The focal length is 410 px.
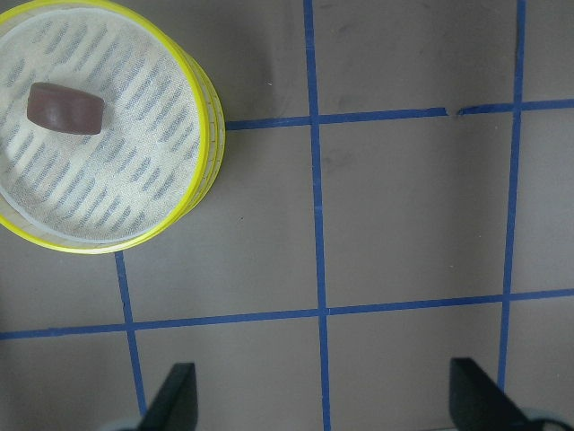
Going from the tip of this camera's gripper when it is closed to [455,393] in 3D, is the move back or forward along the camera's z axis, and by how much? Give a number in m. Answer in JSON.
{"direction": "back", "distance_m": 0.019}

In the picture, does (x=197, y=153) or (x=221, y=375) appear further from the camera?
(x=221, y=375)

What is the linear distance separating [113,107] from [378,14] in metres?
0.291

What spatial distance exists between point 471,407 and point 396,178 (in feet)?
1.250

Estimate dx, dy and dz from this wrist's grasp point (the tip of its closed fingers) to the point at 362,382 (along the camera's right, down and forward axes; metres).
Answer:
(0.082, 0.164, 0.388)

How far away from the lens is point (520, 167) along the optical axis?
0.491 meters

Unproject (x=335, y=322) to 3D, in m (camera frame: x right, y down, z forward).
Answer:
(0.055, 0.140, 0.527)

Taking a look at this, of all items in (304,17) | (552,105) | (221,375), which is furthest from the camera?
(221,375)

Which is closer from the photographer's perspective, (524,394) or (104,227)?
(104,227)

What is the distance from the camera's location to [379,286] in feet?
1.701

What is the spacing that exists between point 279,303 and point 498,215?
0.289 metres

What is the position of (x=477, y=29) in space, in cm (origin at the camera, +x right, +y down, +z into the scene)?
(20.4, -20.2, 45.4)

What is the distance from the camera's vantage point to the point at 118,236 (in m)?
0.401

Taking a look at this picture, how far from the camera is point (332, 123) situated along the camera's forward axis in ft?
1.547

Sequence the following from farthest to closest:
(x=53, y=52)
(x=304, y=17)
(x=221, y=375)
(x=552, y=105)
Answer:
(x=221, y=375) → (x=552, y=105) → (x=304, y=17) → (x=53, y=52)

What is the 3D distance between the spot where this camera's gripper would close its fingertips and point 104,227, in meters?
0.311

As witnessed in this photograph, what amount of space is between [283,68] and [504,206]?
1.016 ft

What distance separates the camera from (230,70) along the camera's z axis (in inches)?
17.90

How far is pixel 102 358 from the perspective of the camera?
526 mm

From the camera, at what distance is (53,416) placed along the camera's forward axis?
542 mm

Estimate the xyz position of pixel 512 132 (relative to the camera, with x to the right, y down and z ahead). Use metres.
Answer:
(0.256, -0.093, 0.481)

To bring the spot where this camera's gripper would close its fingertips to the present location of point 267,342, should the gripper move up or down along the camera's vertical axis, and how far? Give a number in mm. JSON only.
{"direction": "down", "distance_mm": 106}

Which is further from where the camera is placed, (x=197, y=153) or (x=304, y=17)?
(x=304, y=17)

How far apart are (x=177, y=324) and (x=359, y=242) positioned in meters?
0.249

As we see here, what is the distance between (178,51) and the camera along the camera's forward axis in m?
0.339

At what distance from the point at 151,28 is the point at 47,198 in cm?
19.0

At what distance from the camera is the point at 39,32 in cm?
35.6
